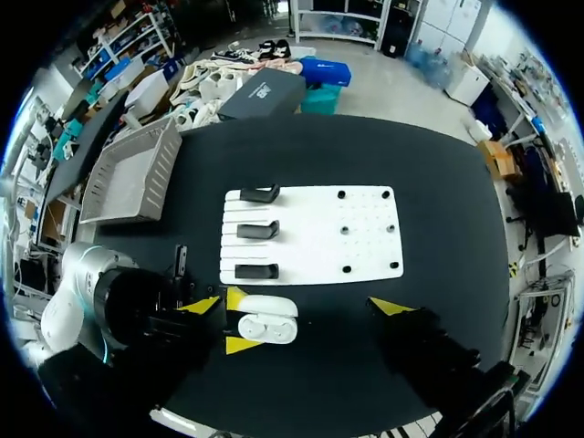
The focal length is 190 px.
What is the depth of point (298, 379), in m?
0.249
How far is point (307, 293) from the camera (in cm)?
28.6
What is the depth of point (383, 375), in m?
0.238
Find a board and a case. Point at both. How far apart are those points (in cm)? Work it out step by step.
Board: at (310, 235), depth ≈ 29.9 cm
Case: at (266, 327), depth ≈ 14.2 cm
Offset across the image ≈ 8.4 cm
Depth offset = 29.9 - 14.2 = 15.7 cm
Straight-line distance = sqrt(offset across the image^2 + depth offset^2) = sqrt(8.4^2 + 15.7^2) = 17.8 cm
